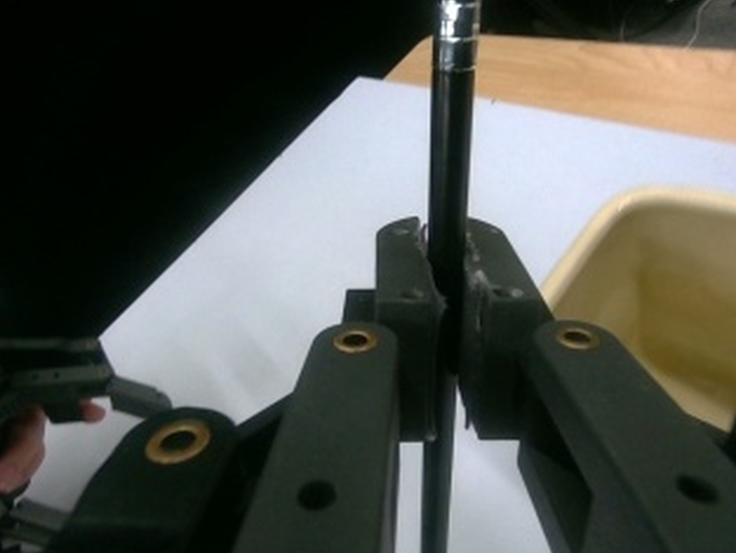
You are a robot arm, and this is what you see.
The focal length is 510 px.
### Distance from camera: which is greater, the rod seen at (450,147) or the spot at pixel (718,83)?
the spot at pixel (718,83)

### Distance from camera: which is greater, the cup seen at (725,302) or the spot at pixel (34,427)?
the spot at pixel (34,427)

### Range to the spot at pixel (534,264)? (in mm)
approx. 300mm

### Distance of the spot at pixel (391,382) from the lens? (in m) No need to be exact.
approx. 0.07m

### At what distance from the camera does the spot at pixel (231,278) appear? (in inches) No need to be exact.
approx. 18in

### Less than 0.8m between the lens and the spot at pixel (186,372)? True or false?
true

